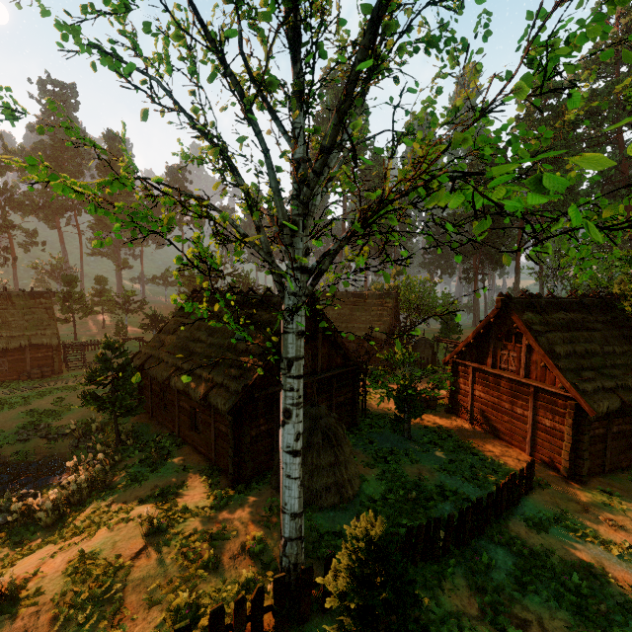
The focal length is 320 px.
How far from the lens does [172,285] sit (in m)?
67.8

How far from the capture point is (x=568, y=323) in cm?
1656

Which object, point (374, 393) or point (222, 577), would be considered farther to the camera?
point (374, 393)

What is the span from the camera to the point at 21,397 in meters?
23.8

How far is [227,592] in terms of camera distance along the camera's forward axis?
25.2ft

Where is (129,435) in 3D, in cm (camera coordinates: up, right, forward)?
(-687, -1066, 1809)

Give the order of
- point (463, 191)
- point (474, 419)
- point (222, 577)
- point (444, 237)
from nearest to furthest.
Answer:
point (463, 191) → point (222, 577) → point (474, 419) → point (444, 237)

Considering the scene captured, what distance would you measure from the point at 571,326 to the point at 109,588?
21.3m

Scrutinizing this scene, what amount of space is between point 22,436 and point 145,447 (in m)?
8.29

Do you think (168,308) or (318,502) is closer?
(318,502)

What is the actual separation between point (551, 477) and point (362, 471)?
8426 mm

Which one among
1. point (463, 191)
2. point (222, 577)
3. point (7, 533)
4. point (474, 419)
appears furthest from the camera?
point (474, 419)

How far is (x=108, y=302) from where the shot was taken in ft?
173

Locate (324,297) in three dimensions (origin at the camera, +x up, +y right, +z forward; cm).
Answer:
(230, 106, 3972)

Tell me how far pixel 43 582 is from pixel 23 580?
0.73 metres

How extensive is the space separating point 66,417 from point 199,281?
21.9 m

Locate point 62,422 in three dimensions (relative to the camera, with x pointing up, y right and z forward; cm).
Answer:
(-698, -1664, 2077)

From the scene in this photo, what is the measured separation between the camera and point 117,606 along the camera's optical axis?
23.8 ft

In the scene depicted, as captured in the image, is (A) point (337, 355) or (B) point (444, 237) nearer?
(A) point (337, 355)

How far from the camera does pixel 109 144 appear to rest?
60.8 metres

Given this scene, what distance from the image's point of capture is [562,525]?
11.0 metres

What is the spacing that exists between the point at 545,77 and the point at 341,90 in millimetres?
76362

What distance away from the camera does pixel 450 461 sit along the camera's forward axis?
15.1m
